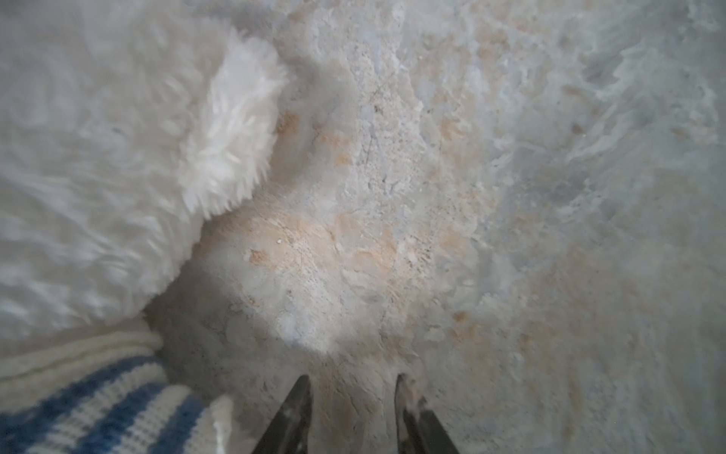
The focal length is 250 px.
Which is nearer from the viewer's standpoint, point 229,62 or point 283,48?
point 229,62

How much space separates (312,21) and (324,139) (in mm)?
63

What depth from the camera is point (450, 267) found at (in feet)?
0.362

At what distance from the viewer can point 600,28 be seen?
4.66 inches

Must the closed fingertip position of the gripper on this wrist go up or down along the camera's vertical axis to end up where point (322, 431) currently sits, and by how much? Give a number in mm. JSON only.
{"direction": "down", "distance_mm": 22}

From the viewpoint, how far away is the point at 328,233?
0.386 feet

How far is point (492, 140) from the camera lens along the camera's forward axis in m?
0.116

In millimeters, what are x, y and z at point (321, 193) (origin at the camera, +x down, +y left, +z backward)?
(-22, 13, -121)

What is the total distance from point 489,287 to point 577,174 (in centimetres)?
6.0

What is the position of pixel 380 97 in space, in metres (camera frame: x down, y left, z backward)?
(-0.067, -0.015, -0.124)

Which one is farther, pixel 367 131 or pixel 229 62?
pixel 367 131

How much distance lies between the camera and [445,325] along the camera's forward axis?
4.23 inches

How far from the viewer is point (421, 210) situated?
0.377ft

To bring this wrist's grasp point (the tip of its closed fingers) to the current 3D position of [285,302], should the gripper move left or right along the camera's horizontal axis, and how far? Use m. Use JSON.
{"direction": "left", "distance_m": 0.028}

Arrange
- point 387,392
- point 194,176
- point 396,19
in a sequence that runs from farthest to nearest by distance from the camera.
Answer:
point 396,19 > point 387,392 > point 194,176

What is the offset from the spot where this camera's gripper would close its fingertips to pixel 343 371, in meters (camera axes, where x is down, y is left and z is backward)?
(0.000, 0.001, -0.014)

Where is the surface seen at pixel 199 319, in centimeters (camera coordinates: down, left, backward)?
(3.2, 6.9, -11.8)

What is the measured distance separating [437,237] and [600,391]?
3.22 inches

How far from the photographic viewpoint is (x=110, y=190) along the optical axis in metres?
0.069

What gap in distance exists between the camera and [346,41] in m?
0.130

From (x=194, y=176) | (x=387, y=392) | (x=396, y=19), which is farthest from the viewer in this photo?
(x=396, y=19)

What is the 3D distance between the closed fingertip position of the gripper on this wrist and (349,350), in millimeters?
17

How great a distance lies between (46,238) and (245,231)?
2.56 inches

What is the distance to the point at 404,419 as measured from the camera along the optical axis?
0.273 feet

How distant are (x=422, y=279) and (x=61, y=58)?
0.126 metres

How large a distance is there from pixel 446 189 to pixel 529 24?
3.41 inches

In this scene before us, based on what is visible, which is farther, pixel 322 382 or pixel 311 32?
pixel 311 32
